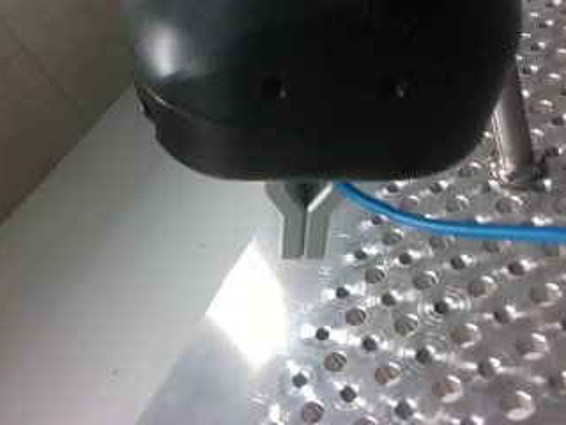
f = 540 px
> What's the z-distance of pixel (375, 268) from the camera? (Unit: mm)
216 mm
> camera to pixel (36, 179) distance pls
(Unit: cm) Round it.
236 cm
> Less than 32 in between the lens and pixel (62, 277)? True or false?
false
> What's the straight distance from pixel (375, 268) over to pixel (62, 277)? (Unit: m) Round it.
1.66 m
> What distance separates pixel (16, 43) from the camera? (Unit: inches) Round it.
90 in
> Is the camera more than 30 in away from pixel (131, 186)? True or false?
true
